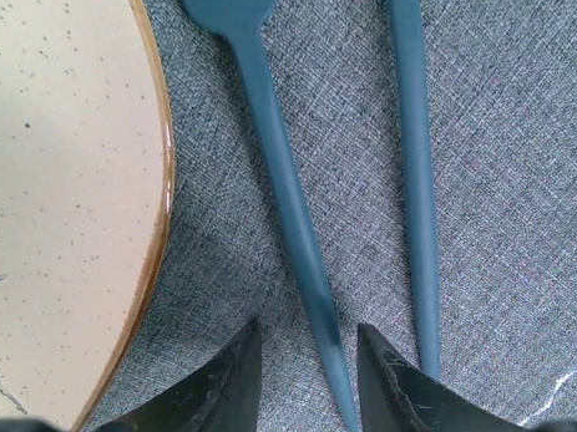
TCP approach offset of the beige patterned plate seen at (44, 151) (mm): 9
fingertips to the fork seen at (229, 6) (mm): 91
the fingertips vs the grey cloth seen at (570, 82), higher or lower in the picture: lower
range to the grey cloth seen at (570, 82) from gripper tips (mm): 106
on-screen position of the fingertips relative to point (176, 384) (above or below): above
